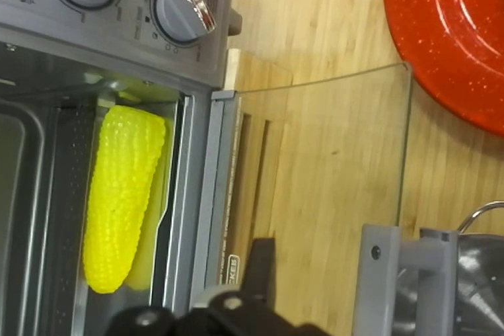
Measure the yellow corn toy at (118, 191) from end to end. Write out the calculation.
Real span ≈ 15.8 cm
Endpoints: (95, 291), (138, 109)
Span in pixels = √((138 - 95)² + (291 - 109)²) = 187 px
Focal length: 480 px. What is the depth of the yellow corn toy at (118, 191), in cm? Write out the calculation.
Distance from the camera = focal length · real span / span in pixels = 480 · 15.8 / 187 = 40.6 cm
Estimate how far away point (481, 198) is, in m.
0.30
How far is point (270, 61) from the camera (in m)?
0.41
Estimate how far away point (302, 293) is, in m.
0.38
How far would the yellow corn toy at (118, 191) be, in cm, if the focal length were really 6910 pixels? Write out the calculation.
Distance from the camera = focal length · real span / span in pixels = 6910 · 15.8 / 187 = 583.8 cm
